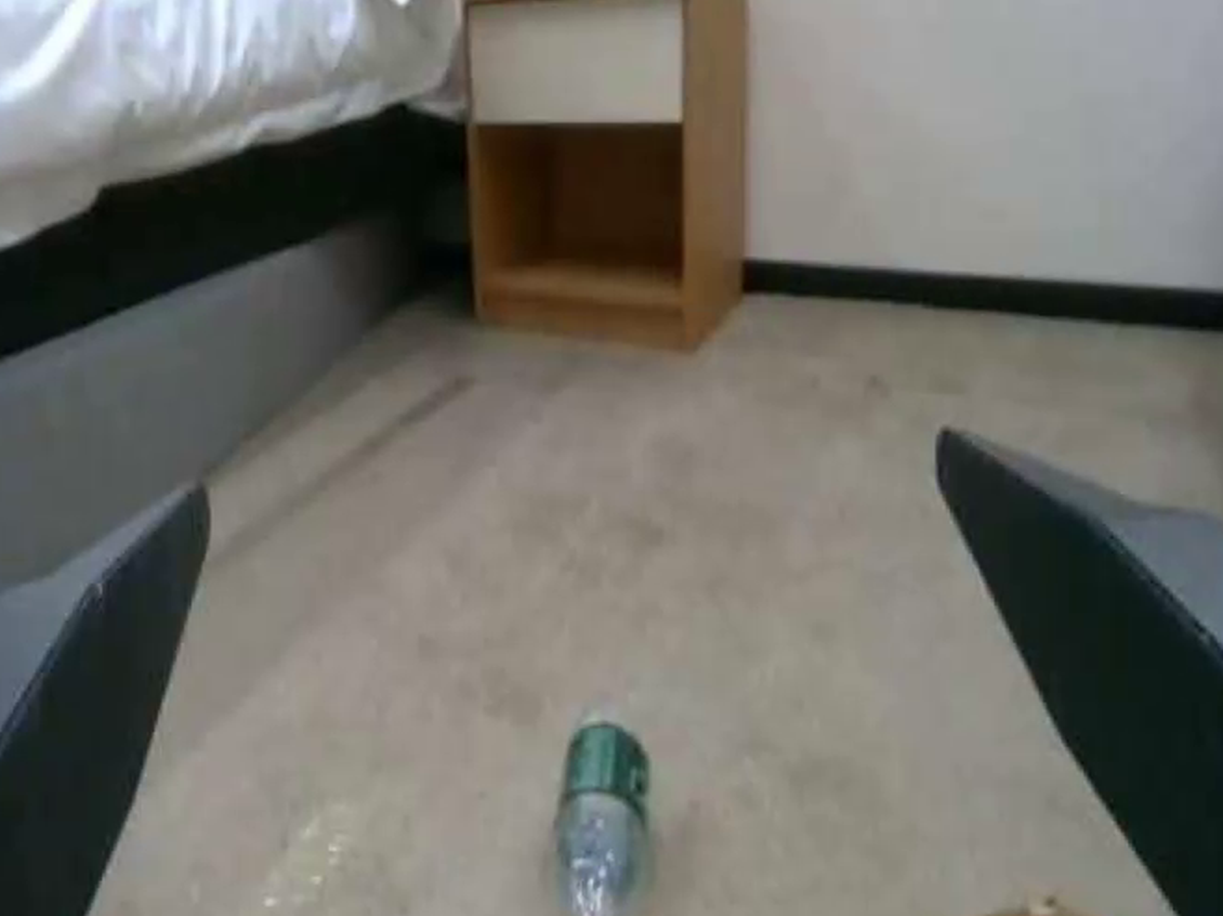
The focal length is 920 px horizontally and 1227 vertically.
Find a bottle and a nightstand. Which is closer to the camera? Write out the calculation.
Bottle: pixel (599, 829), depth ≈ 55.6 cm
Nightstand: pixel (580, 173), depth ≈ 179.3 cm
Depths: 55.6 < 179.3
Answer: bottle
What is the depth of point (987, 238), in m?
1.501
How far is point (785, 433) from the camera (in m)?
1.176
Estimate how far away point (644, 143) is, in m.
1.715
